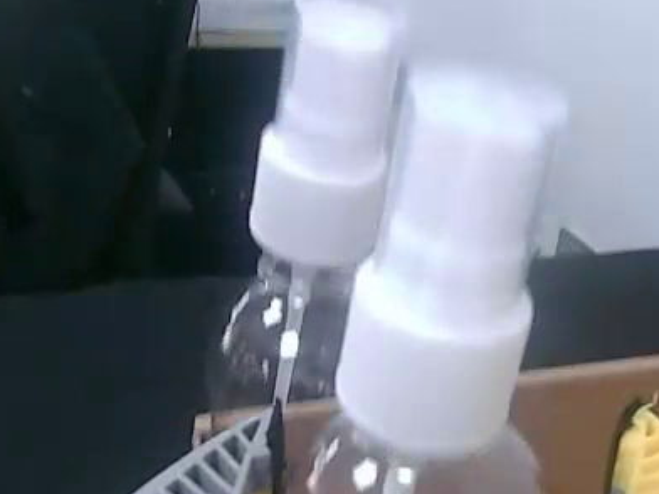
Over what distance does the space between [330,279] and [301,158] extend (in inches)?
0.84

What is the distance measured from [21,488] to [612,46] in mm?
1146

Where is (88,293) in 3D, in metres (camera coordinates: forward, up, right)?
(0.370, -0.022, -0.115)

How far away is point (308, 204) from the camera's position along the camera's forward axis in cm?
12.4

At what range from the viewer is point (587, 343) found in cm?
33.5

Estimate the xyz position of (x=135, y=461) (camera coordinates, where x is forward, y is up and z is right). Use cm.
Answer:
(25.6, -7.2, -6.5)

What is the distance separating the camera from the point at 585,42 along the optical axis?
1.26 meters

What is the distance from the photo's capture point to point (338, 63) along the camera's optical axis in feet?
0.38

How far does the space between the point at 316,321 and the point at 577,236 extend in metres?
1.26

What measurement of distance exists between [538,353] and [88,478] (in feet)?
0.61

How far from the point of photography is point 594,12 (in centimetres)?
122.5

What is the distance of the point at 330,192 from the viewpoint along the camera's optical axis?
12.3 cm

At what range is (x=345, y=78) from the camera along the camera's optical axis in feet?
0.38

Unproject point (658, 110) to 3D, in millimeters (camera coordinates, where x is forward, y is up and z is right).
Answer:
(1078, 194, 466)

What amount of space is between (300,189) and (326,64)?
2.0 centimetres

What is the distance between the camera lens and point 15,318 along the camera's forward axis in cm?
34.6

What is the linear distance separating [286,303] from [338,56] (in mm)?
43

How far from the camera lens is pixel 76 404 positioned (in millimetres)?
287
